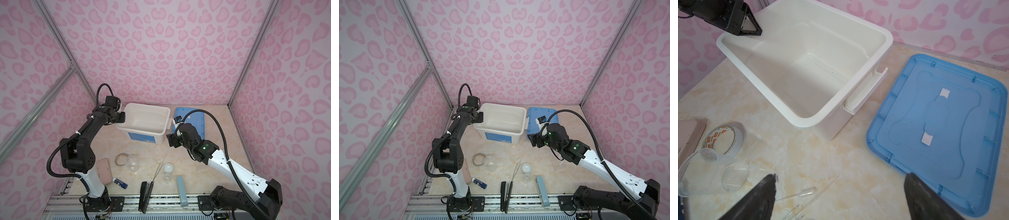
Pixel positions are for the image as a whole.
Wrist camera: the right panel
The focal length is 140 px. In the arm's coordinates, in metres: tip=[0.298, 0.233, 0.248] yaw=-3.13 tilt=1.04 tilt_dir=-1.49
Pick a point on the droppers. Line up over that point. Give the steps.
Droppers: at (795, 196)
Spot straight below the gripper: (851, 192)
Error right in the image ~ -0.118 m
Error up in the image ~ -0.006 m
Image right, in the arm's axes = (cos(yaw), sin(yaw)) = (cos(-3.13), sin(-3.13)) = (-1.000, -0.012)
Image up, in the arm's axes = (-sin(yaw), cos(yaw)) = (0.012, -1.000)
Move = error right * image right + error up * image up = -0.118 * (-1.000, -0.012) + (-0.006) * (0.012, -1.000) = (0.118, 0.007) m
Goal = tip + move = (0.298, 0.233) + (0.118, 0.007) = (0.416, 0.240) m
Distance to move = sqrt(0.118**2 + 0.007**2) = 0.118 m
Lined up already (within 0.02 m)? 0.118 >= 0.02, so no
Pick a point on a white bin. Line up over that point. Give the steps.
White bin: at (813, 61)
Spot straight below the gripper: (851, 192)
Error right in the image ~ -0.102 m
Error up in the image ~ 0.342 m
Image right, in the arm's axes = (cos(yaw), sin(yaw)) = (cos(-3.13), sin(-3.13)) = (-1.000, -0.012)
Image up, in the arm's axes = (-sin(yaw), cos(yaw)) = (0.012, -1.000)
Move = error right * image right + error up * image up = -0.102 * (-1.000, -0.012) + 0.342 * (0.012, -1.000) = (0.106, -0.341) m
Goal = tip + move = (0.298, 0.233) + (0.106, -0.341) = (0.404, -0.108) m
Distance to move = sqrt(0.106**2 + (-0.341)**2) = 0.357 m
Lined up already (within 0.02 m)? 0.357 >= 0.02, so no
